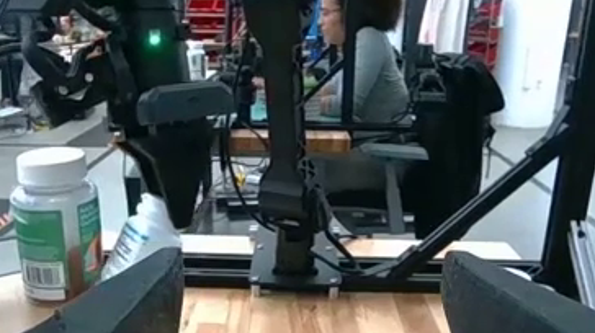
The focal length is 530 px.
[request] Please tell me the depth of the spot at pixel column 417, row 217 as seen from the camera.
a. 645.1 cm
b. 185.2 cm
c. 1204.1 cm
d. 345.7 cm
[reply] b. 185.2 cm
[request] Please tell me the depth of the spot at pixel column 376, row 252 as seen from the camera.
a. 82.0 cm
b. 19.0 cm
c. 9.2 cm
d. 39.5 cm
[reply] a. 82.0 cm
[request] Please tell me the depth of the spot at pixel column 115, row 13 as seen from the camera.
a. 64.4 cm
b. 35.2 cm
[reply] b. 35.2 cm
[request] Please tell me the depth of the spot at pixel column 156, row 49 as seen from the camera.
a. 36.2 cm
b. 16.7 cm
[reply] a. 36.2 cm
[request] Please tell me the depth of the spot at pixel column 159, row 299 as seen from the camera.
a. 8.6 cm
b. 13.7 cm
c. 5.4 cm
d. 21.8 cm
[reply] a. 8.6 cm
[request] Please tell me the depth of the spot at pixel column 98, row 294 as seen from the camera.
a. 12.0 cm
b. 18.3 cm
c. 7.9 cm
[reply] c. 7.9 cm
